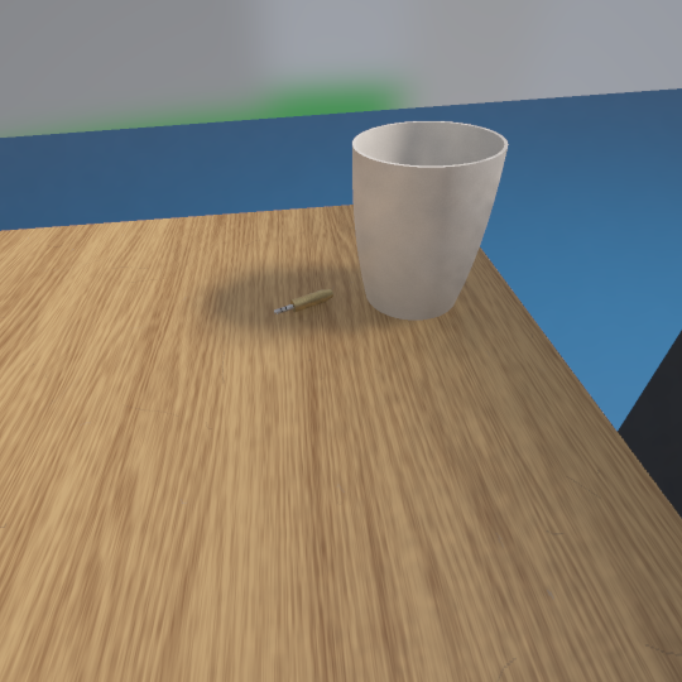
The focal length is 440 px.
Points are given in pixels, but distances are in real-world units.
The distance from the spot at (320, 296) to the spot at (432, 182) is 11.3 cm.
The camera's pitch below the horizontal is 40°.
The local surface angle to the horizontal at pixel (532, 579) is 0°.
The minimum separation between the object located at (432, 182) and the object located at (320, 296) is 2.2 cm.
